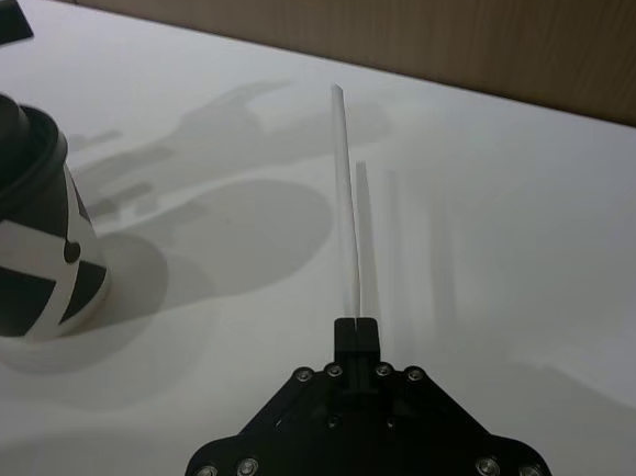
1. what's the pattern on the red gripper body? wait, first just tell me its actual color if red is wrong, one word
Black
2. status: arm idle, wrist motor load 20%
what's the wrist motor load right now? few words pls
20% load
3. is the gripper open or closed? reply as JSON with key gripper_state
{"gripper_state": "closed"}
4. Need depth of the surface at (220, 193) from the camera. No need to be exact. Reply in plain English.
About 12 in from the camera.
5. What depth would a depth sensor at the camera report for the straw at (347, 197)? No need to be exact. Reply in plain English.
Its depth is about 11 in.
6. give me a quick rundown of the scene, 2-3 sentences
A black gripper at the bottom of the view is pointing across a white surface, with a thin white straw-like stick at its fingertips. A patterned cup with a dark lid sits on the left, partly cut off by the frame. Soft shadows fall across the surface, and there's a brown wood-look panel along the top.
